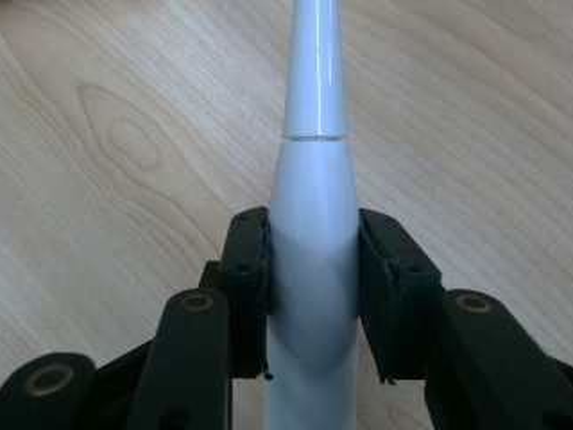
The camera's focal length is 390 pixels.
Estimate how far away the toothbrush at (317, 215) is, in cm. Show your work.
Real size ≈ 2.1 cm
Endpoints: (269, 214), (357, 216)
Size in the image = sqrt((357 - 269)^2 + (216 - 214)^2) = 88 px
Distance from the camera = focal length * real size / size in the image = 390 * 2.1 / 88 = 9.3 cm
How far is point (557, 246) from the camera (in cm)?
13.8
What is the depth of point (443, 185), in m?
0.14
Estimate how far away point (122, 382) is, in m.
0.07
